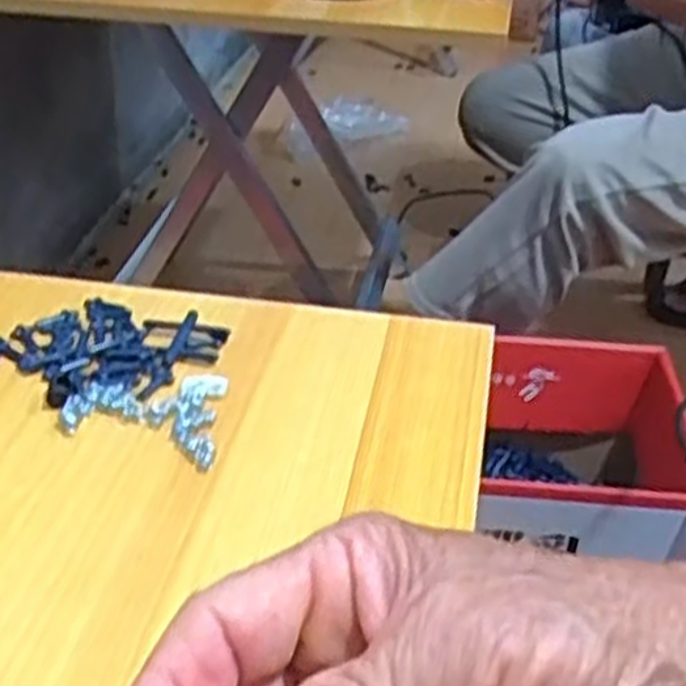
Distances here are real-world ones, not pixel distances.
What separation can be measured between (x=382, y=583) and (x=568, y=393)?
2.579 feet

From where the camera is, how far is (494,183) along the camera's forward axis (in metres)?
1.62

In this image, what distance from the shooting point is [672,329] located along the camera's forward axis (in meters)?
1.37

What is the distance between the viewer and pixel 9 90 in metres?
1.18

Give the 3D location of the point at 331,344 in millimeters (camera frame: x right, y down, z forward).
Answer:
(-5, 1, 447)

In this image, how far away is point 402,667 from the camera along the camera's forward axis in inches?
8.27

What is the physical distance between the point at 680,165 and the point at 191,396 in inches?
23.64

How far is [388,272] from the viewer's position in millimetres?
1430

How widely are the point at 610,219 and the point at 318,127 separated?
0.55m

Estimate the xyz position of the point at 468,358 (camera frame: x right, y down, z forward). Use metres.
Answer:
(0.055, 0.006, 0.445)

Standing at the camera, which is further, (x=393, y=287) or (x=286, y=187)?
(x=286, y=187)

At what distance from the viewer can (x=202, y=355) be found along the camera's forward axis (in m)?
0.44

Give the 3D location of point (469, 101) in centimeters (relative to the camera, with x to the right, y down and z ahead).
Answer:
(15.2, -29.0, 120.6)

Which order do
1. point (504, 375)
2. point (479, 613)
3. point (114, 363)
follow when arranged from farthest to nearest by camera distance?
point (504, 375) > point (114, 363) > point (479, 613)

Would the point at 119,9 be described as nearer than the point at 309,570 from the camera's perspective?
No

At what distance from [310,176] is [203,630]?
147.8 cm

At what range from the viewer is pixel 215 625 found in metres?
0.23

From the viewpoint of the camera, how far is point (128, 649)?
1.031ft

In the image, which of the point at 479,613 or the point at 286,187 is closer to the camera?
the point at 479,613

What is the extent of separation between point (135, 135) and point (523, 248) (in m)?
0.90

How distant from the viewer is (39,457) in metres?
0.39

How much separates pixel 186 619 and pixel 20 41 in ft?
3.50

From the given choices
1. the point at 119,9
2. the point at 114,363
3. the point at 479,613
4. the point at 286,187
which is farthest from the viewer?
the point at 286,187
